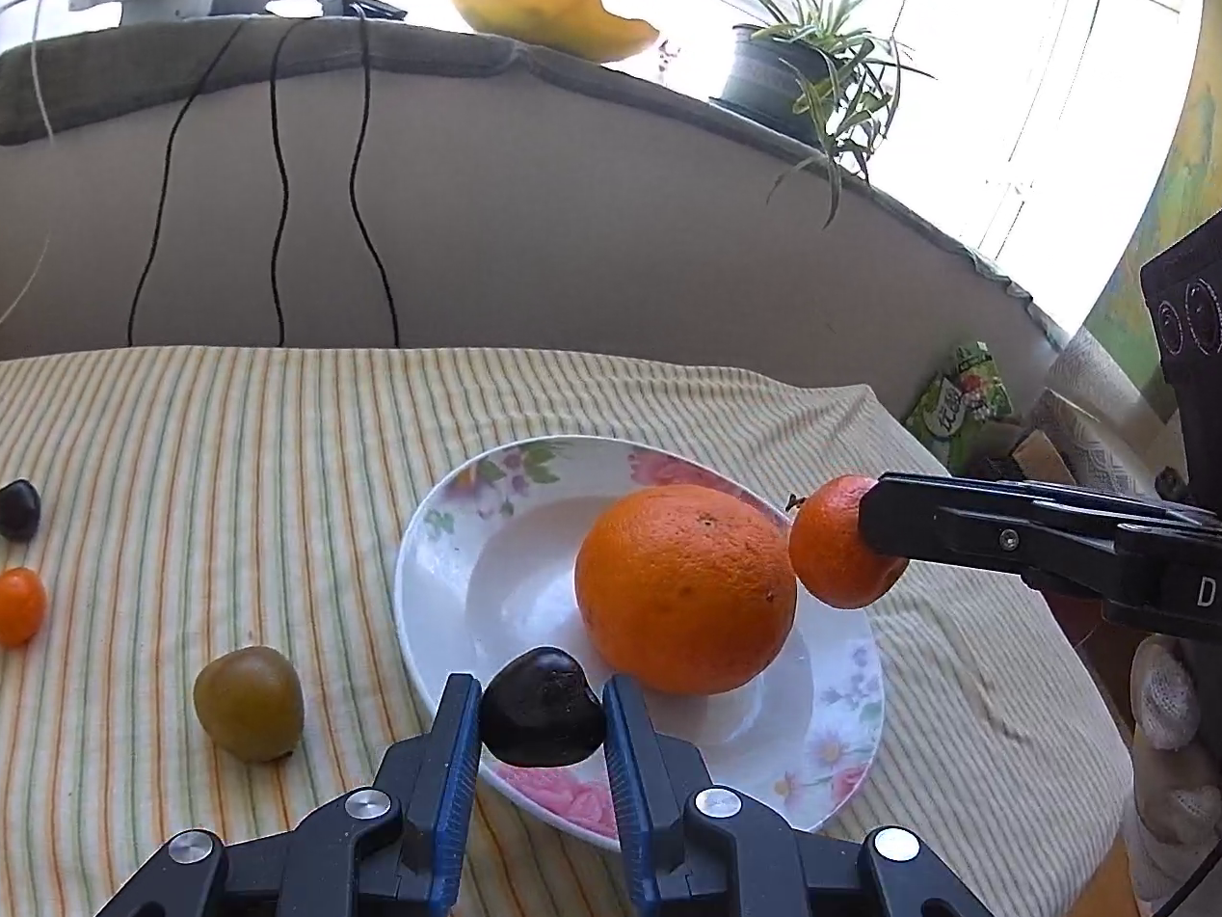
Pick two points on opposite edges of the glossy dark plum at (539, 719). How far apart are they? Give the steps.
True span ≈ 2.3 cm
Edges: (509, 662), (563, 765)
Span in the image = √((563 - 509)² + (765 - 662)²) = 116 px
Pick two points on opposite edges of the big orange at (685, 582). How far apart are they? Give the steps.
True span ≈ 6.6 cm
Edges: (685, 485), (685, 693)
Span in the image = 693 - 485 = 208 px
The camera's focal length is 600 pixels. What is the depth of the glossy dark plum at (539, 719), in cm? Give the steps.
Distance = focal length · true span / span in the image = 600 · 2.3 / 116 = 11.9 cm
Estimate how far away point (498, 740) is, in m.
0.112
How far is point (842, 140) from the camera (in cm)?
34.9
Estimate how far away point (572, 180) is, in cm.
41.9
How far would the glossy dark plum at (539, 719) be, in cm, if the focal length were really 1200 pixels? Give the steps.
Distance = focal length · true span / span in the image = 1200 · 2.3 / 116 = 23.8 cm
